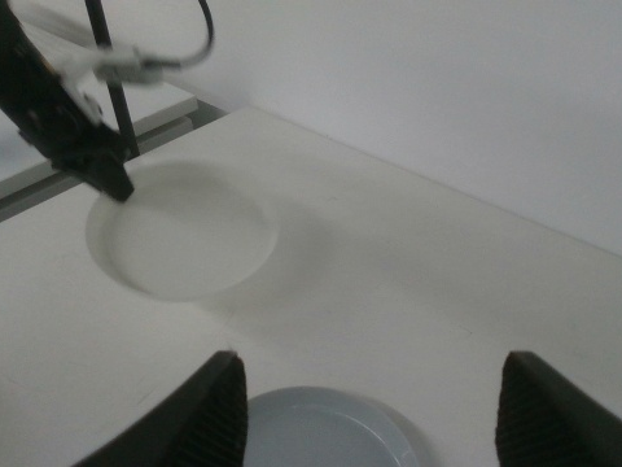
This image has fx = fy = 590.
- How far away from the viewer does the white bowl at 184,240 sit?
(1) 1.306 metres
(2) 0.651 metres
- (2) 0.651 metres
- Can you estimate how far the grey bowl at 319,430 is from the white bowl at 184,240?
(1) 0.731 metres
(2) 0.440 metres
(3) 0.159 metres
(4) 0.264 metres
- (4) 0.264 metres
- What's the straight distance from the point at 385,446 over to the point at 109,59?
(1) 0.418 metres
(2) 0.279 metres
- (1) 0.418 metres
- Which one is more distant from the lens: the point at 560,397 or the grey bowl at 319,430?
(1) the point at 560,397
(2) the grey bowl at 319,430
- (2) the grey bowl at 319,430
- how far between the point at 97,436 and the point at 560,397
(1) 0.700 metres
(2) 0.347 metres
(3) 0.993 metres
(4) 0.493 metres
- (4) 0.493 metres
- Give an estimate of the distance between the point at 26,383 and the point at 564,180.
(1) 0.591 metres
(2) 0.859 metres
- (1) 0.591 metres
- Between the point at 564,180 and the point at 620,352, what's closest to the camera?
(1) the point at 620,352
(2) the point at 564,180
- (1) the point at 620,352
